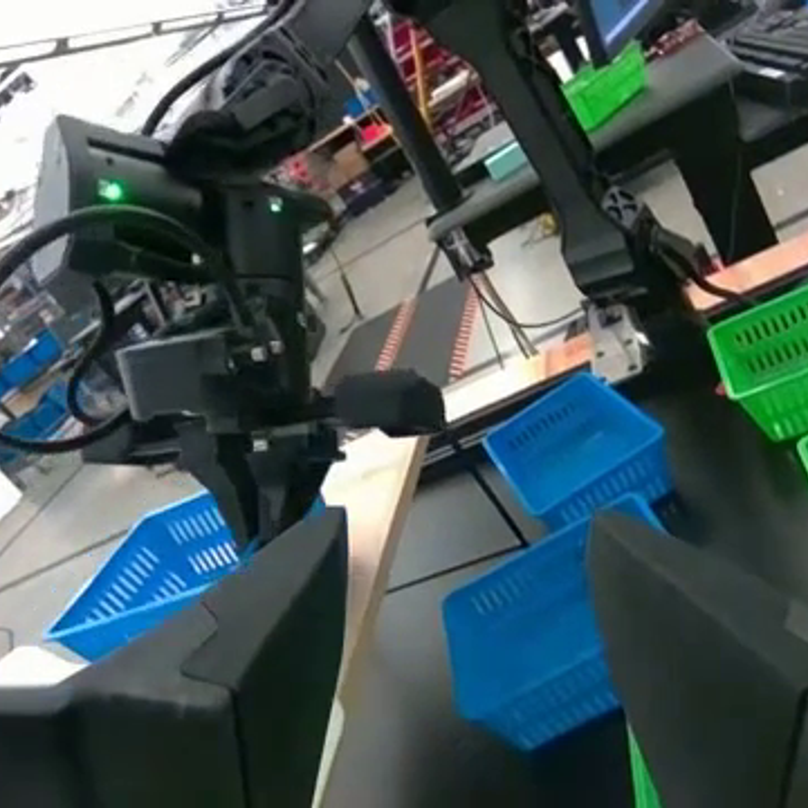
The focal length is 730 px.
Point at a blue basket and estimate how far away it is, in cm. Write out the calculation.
Location: (519, 618)
Edges: (514, 556), (544, 745)
Apparent size = sqrt((544 - 514)^2 + (745 - 556)^2) = 191 px
Actual size: about 12.7 cm
Depth = focal length * actual size / apparent size = 730 * 12.7 / 191 = 48.5 cm
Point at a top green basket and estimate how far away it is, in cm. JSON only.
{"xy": [600, 90], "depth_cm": 103.5}
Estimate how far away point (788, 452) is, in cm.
52.6
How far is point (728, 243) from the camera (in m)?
1.03
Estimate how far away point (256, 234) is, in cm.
37.1
